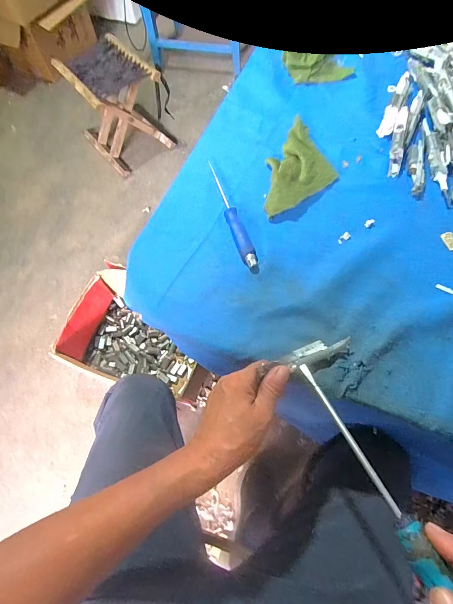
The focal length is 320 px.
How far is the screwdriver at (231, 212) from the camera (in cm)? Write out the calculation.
Edges: (209, 162), (256, 274)
Real span across the view ≈ 16.4 cm
Span in the image = √((256 - 209)² + (274 - 162)²) = 121 px
Distance = focal length × real span / span in the image = 320 × 16.4 / 121 = 43.4 cm
